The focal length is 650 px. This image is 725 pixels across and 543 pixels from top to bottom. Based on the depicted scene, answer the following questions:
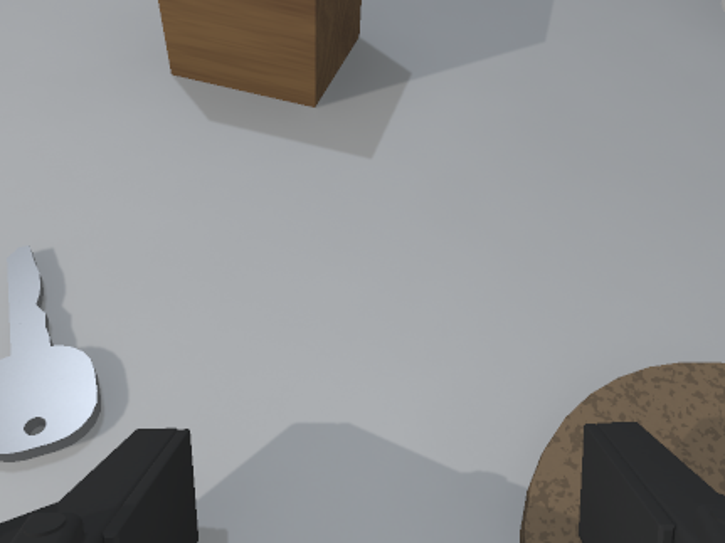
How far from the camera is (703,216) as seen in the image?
0.187m

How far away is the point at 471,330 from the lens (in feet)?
0.503

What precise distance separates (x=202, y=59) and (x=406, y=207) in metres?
0.087

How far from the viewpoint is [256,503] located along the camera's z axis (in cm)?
12.2

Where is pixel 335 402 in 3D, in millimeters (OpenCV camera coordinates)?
(-6, 28, 138)

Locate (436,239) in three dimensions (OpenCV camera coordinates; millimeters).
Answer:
(20, -8, 174)

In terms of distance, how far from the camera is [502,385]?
143 millimetres

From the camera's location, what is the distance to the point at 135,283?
6.19 inches

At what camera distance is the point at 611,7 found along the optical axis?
277 millimetres

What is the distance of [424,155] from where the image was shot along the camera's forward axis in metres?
0.198

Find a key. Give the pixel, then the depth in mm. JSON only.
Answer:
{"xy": [31, 380], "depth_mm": 134}

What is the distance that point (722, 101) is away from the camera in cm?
23.1
